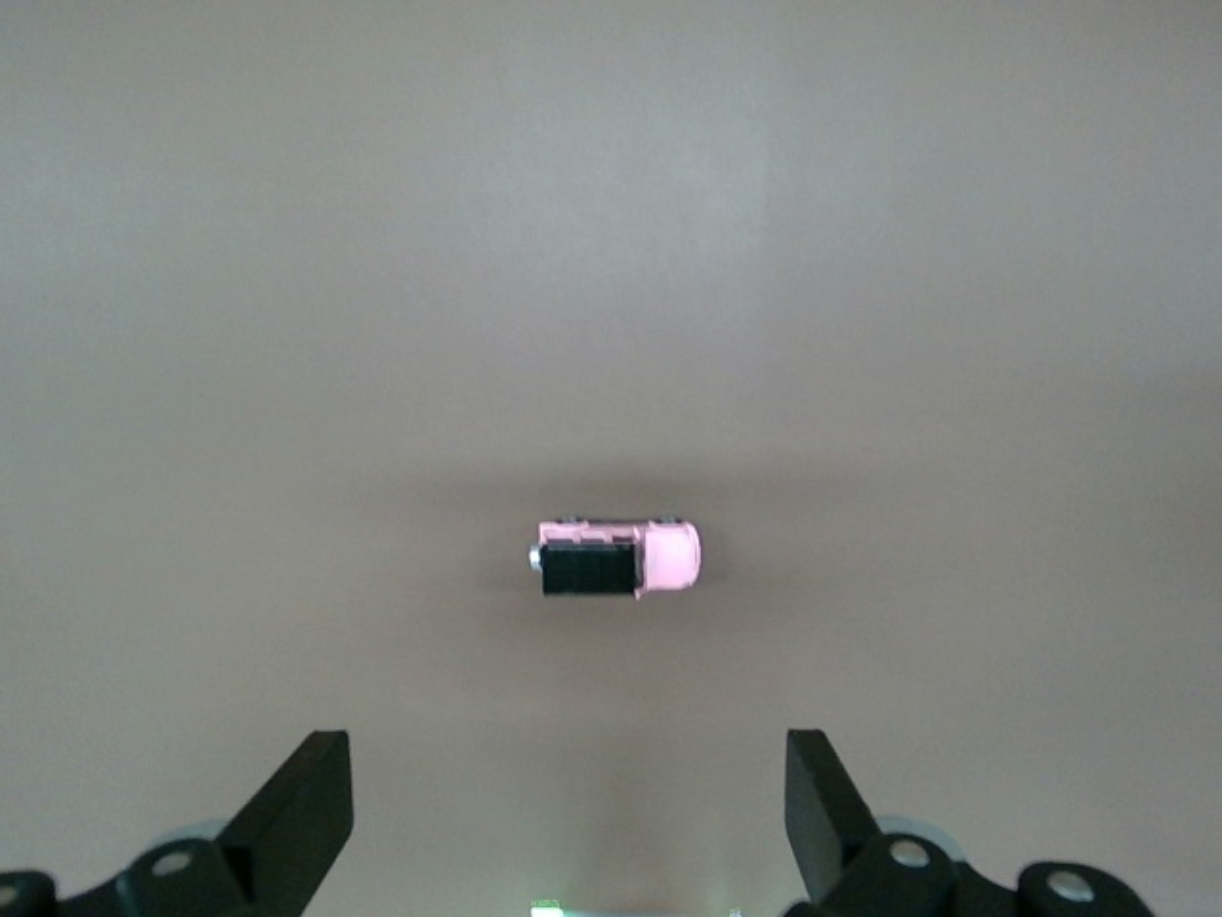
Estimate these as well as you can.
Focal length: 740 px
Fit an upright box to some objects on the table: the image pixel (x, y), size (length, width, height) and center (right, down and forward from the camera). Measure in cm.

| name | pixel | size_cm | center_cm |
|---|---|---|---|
| pink toy car | [571, 554] | [12.8, 5.5, 4.8] | [0.5, 7.3, 57.9] |

